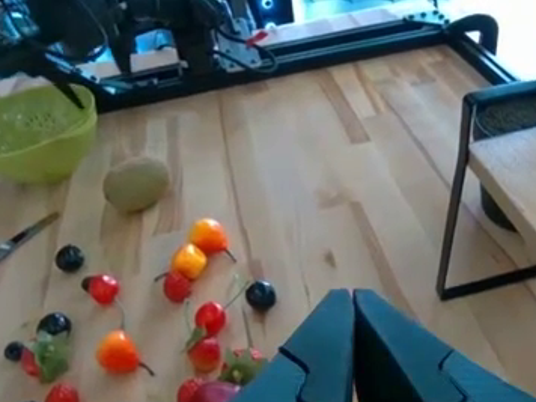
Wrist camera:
The dull-green kiwi-like ball vs the green colander: which is smaller in real life? -> The dull-green kiwi-like ball
Relative to where the dull-green kiwi-like ball is in the frame, is the red strawberry seen at (x=187, y=390) up or down? -> Down
What horizontal direction, left or right, takes the green colander to the red strawberry seen at (x=187, y=390) in this picture? -> Right
Relative to the red strawberry seen at (x=187, y=390), tell me if the fruit seen at (x=70, y=258) is right or left in the image. -> Left
Which horizontal direction does the dull-green kiwi-like ball take toward the green colander in this image, right or left? -> Left
Assuming the fruit seen at (x=70, y=258) stays put, should the green colander be carried down or up in the picture to reach it? -> Down
